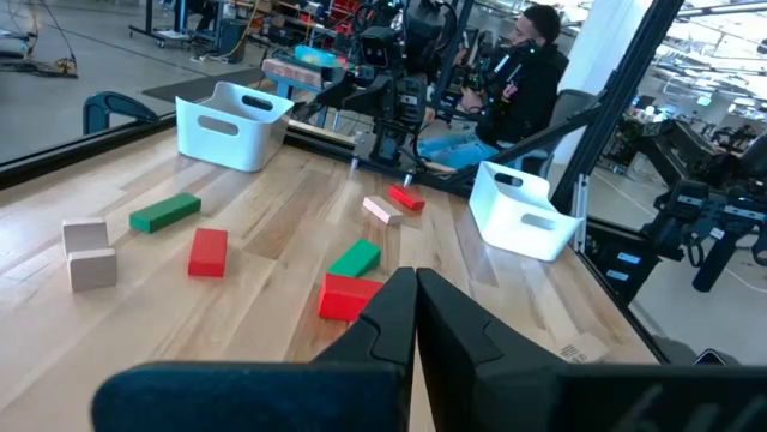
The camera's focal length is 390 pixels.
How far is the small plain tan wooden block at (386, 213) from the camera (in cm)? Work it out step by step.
Actual span ≈ 6.6 cm
Edges: (365, 197), (399, 222)
Span in pixels = √((399 − 365)² + (222 − 197)²) = 42 px
Distance = focal length × actual span ÷ span in pixels = 390 × 6.6 ÷ 42 = 61.3 cm
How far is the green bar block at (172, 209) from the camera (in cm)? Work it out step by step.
Actual span ≈ 7.5 cm
Edges: (132, 226), (199, 199)
Span in pixels = √((199 − 132)² + (226 − 199)²) = 72 px
Distance = focal length × actual span ÷ span in pixels = 390 × 7.5 ÷ 72 = 40.6 cm
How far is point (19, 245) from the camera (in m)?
0.326
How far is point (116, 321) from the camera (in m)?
0.288
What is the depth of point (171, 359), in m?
0.274
